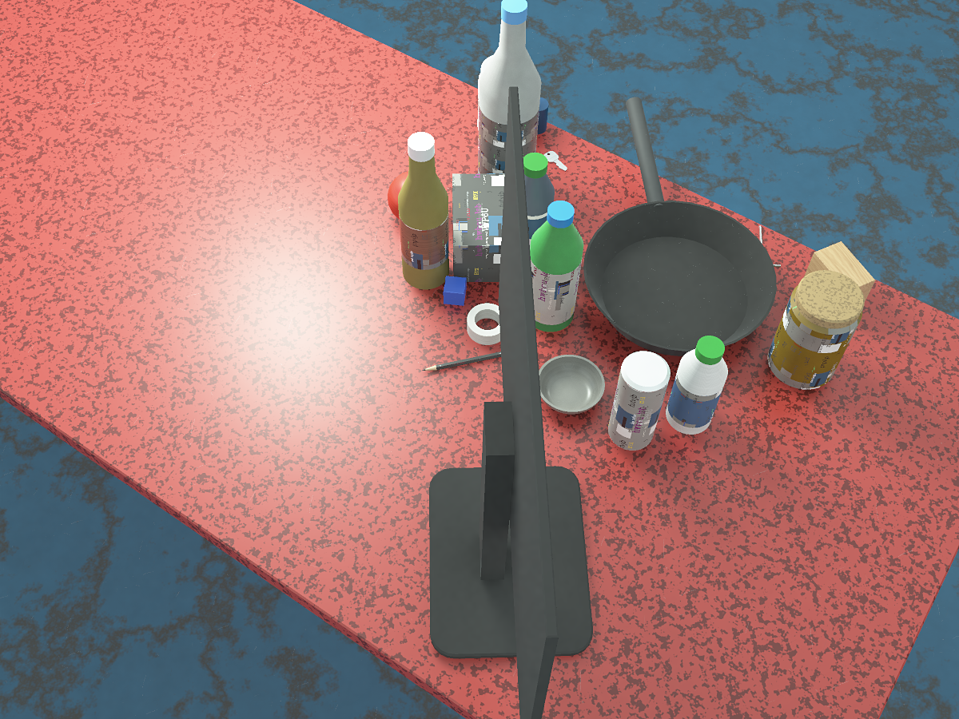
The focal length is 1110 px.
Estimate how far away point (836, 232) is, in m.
2.548
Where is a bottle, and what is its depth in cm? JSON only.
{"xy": [423, 217], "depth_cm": 130.6}
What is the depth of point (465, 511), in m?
1.232
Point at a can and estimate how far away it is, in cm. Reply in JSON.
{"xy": [638, 399], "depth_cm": 119.7}
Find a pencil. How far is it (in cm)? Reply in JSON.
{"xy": [464, 361], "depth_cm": 134.9}
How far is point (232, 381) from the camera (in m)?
1.336
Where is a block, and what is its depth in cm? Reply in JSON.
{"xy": [455, 291], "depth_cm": 138.6}
